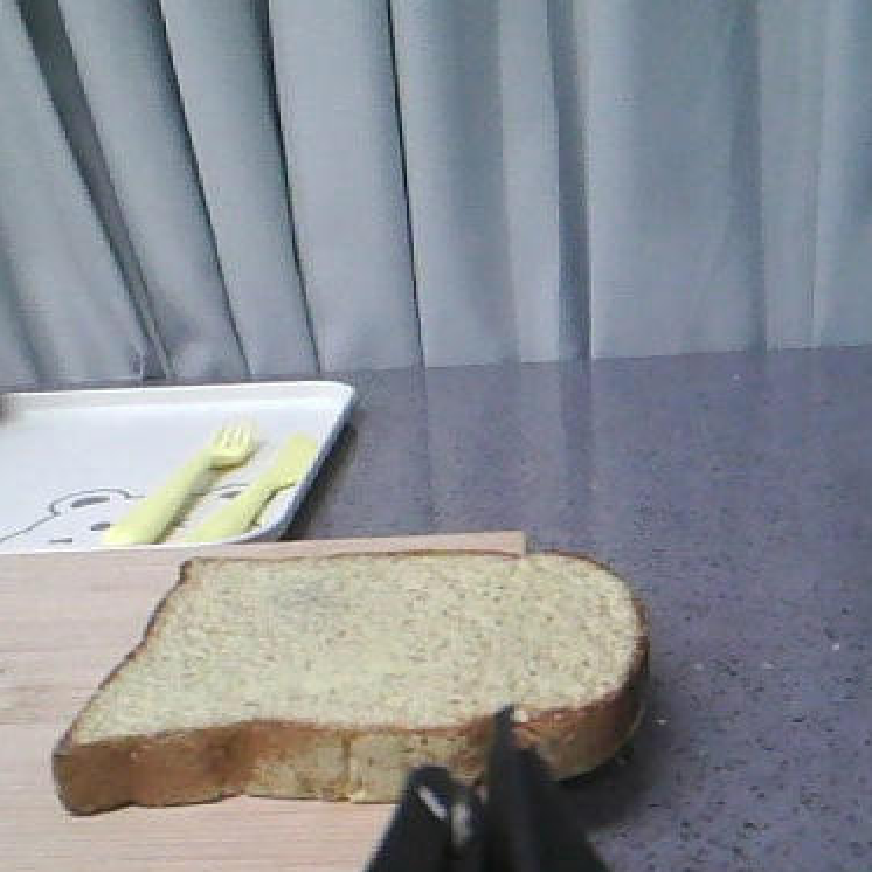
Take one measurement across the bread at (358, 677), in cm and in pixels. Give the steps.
Actual size ~ 14.0 cm
Endpoints: (100, 687), (647, 666)
Size in the image = sqrt((647 - 100)**2 + (687 - 666)**2) = 547 px
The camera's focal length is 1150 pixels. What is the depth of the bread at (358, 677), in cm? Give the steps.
Depth = focal length * actual size / size in the image = 1150 * 14.0 / 547 = 29.4 cm
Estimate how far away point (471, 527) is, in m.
0.49
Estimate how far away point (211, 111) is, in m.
0.72
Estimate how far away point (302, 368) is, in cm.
78.8
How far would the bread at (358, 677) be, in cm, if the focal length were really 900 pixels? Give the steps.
Depth = focal length * actual size / size in the image = 900 * 14.0 / 547 = 23.0 cm
